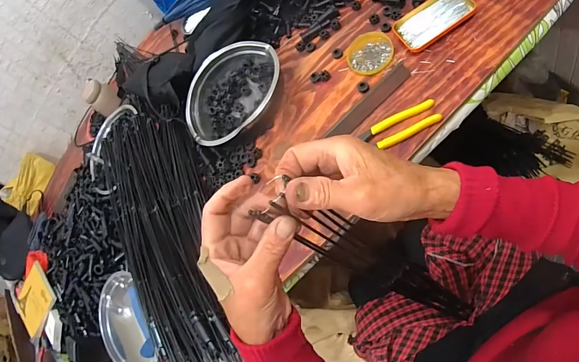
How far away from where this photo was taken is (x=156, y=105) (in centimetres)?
83.6

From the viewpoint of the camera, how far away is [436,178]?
26.9cm

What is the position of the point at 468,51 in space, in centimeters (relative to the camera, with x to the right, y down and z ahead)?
(28.8, -20.8, 51.5)

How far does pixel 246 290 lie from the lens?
0.275 meters

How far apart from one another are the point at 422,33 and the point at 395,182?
0.418 m

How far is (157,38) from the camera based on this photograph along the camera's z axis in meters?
1.083

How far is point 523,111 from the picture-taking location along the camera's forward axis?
0.956m

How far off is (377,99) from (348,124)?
0.209ft

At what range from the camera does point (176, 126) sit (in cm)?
75.7

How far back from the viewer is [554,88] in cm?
108.8

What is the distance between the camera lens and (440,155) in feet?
3.979

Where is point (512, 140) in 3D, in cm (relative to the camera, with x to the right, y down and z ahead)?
(76.3, -12.3, 108.3)

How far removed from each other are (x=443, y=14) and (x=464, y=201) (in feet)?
1.420

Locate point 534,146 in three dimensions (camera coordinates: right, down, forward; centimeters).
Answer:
(85.7, -10.2, 107.9)

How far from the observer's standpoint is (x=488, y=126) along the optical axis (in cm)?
110.4
